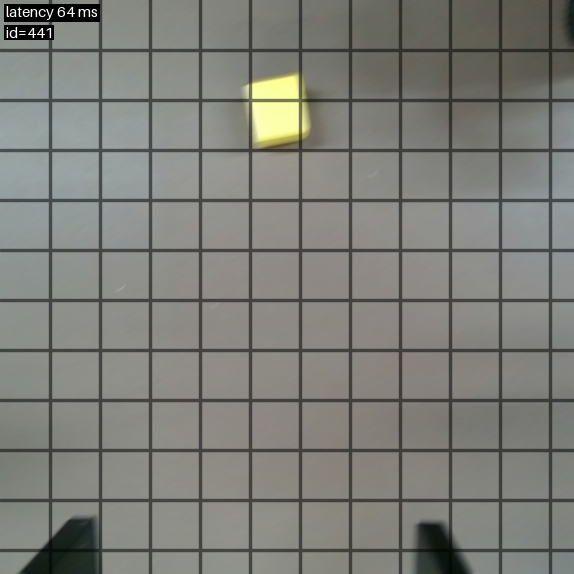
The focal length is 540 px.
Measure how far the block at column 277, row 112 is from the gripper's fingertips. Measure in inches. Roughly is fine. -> 16
